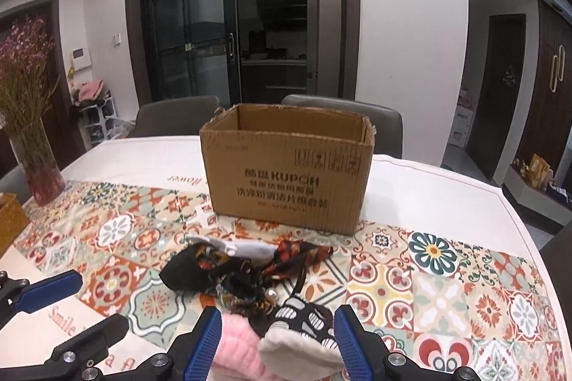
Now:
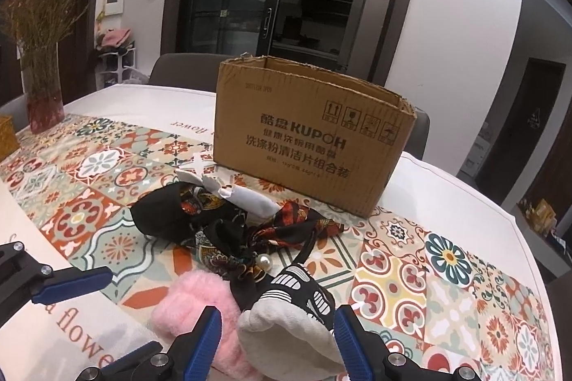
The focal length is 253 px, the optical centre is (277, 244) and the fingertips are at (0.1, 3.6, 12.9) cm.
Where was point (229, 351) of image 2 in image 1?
[256, 366]
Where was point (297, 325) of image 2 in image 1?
[295, 343]
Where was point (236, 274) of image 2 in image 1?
[252, 310]
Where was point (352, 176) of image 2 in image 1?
[332, 205]
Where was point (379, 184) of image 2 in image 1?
[355, 205]
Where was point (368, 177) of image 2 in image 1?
[345, 202]
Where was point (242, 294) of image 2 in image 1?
[258, 326]
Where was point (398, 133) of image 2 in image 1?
[361, 162]
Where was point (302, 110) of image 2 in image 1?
[277, 161]
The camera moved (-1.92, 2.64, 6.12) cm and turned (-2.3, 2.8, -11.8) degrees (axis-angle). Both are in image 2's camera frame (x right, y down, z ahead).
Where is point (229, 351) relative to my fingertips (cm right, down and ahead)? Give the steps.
Same point in image 1: (256, 366)
Lens distortion: small
Without the rotation = (256, 366) rotated by (2.3, -2.8, 11.8) degrees = (221, 347)
Disparity in x = 221 - 229 = -8 px, too small to triangulate
Depth by eye: about 14.4 cm
Right of the camera: about -3.0 cm
Down from the camera: about 6.6 cm
From the fingertips = (right, down, depth) - fingertips = (-3.0, 6.6, 14.4) - (0.1, 3.6, 12.9) = (-3.1, 3.0, 1.5) cm
Is that point where the fingertips would close? no
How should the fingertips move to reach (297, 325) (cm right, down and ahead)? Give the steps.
Same point in image 1: (295, 343)
Lens distortion: small
Without the rotation = (295, 343) rotated by (2.3, -2.8, 11.8) degrees = (263, 332)
Disparity in x = 263 - 297 = -34 px
Pixels from centre = 263 - 277 = -14 px
Depth = (focal length * move right - pixels from centre * move ahead) / disparity = (253 * (-1.92) - (-14) * 6.12) / (-34) = (-485.76 - (-85.68)) / (-34) = -400.08 / (-34) = 11.8 cm
Right of the camera = (x - centre x) * depth / focal length = (297 - 277) * 11.8 / 253 = 0.9 cm
Down from the camera = (y - centre y) * depth / focal length = (325 - 244) * 11.8 / 253 = 3.8 cm
From the fingertips = (right, down, depth) - fingertips = (0.9, 3.8, 11.8) - (0.1, 3.6, 12.9) = (0.8, 0.2, -1.1) cm
Is that point where the fingertips would close? yes
